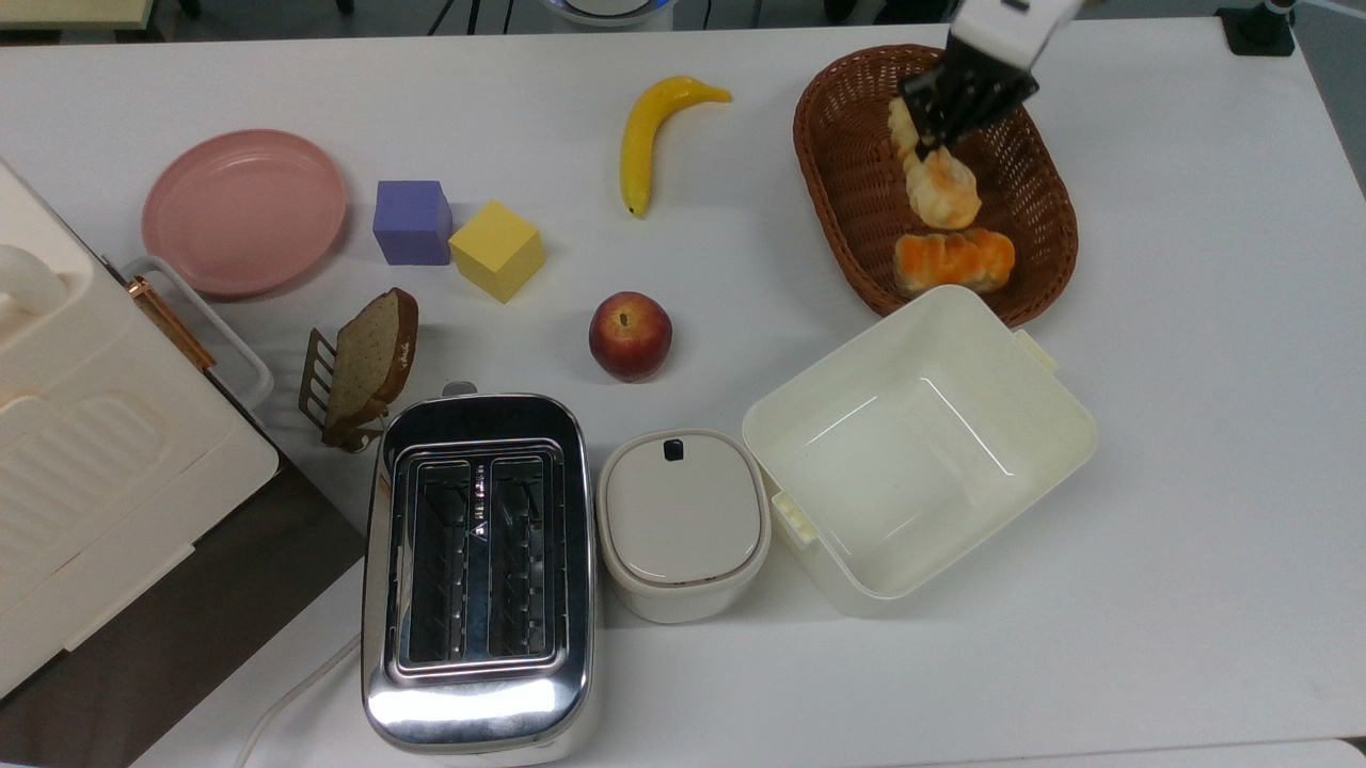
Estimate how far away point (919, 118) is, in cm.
82.4
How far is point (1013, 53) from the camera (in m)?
0.685
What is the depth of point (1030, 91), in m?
0.831
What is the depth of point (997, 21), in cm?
67.8
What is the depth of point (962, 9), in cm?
68.3
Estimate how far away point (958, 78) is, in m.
0.793
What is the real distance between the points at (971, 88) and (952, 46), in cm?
4.1
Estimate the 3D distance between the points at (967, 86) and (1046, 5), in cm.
11.9
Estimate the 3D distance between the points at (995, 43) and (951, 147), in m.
0.194
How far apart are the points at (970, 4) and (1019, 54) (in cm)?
5.0
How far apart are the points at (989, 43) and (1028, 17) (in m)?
0.030
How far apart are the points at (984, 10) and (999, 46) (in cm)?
2.8
